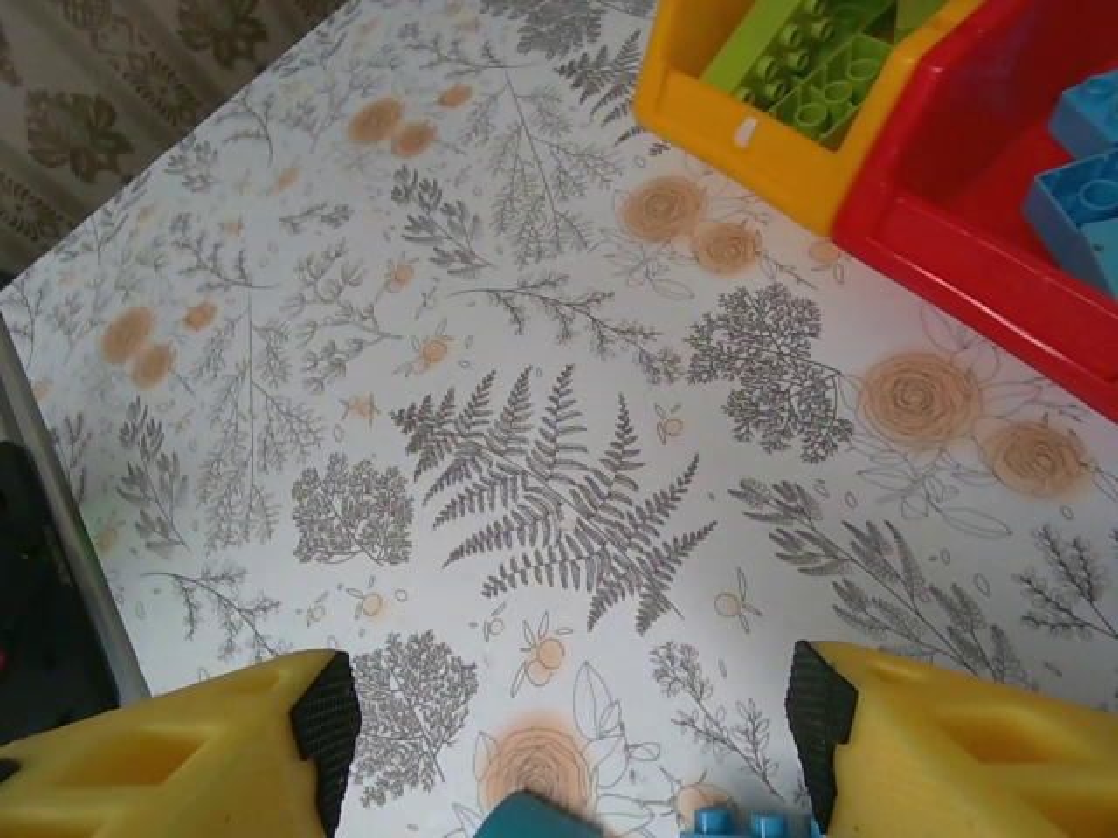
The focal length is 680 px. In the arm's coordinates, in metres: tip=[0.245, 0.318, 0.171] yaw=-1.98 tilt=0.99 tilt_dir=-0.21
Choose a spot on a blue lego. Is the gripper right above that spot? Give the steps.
Blue lego: at (1085, 121)
Spot straight below the gripper: (709, 749)
Error right in the image ≈ 0.173 m
Error up in the image ≈ 0.209 m
Image right, in the arm's axes = (cos(yaw), sin(yaw)) = (cos(-1.98), sin(-1.98)) = (-0.398, -0.917)
Image up, in the arm's axes = (-sin(yaw), cos(yaw)) = (0.917, -0.398)
Move = error right × image right + error up × image up = 0.173 × (-0.398, -0.917) + 0.209 × (0.917, -0.398) = (0.123, -0.242) m
Target = tip + move = (0.245, 0.318) + (0.123, -0.242) = (0.368, 0.076) m
Distance to move = √(0.123² + (-0.242)²) = 0.271 m
Lined up (within 0.02 m)? 0.271 ≥ 0.02, so no
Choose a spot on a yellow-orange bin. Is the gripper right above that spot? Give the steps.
Yellow-orange bin: at (806, 178)
Spot straight below the gripper: (709, 749)
Error right in the image ≈ 0.066 m
Error up in the image ≈ 0.194 m
Image right, in the arm's axes = (cos(yaw), sin(yaw)) = (cos(-1.98), sin(-1.98)) = (-0.398, -0.917)
Image up, in the arm's axes = (-sin(yaw), cos(yaw)) = (0.917, -0.398)
Move = error right × image right + error up × image up = 0.066 × (-0.398, -0.917) + 0.194 × (0.917, -0.398) = (0.152, -0.138) m
Target = tip + move = (0.245, 0.318) + (0.152, -0.138) = (0.397, 0.180) m
Distance to move = √(0.152² + (-0.138)²) = 0.205 m
Lined up (within 0.02 m)? 0.205 ≥ 0.02, so no
